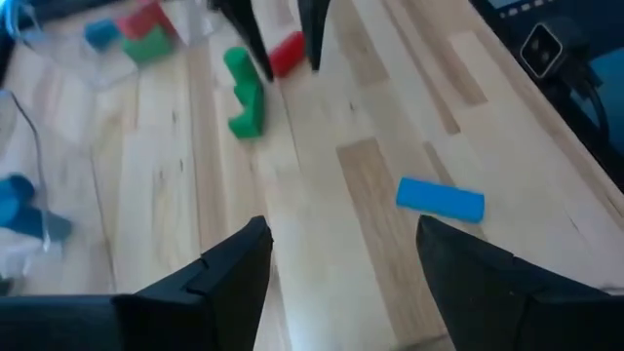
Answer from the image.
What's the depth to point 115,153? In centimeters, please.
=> approx. 40.4 cm
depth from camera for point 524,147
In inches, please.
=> approx. 12.3 in
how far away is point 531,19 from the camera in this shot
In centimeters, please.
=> approx. 38.8 cm
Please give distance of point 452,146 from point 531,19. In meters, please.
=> approx. 0.216 m
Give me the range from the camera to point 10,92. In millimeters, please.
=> approx. 501 mm
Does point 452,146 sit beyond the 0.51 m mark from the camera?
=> nope
